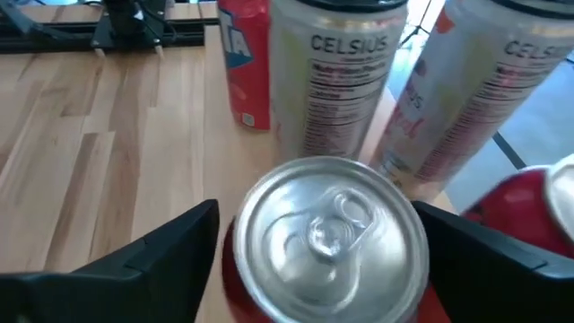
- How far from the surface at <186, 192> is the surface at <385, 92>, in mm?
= 282
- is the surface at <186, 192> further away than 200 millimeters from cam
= Yep.
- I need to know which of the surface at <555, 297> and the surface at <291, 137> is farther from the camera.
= surface at <291, 137>
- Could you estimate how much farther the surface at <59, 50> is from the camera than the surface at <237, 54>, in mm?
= 338
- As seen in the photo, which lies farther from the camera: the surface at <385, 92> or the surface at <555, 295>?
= surface at <385, 92>
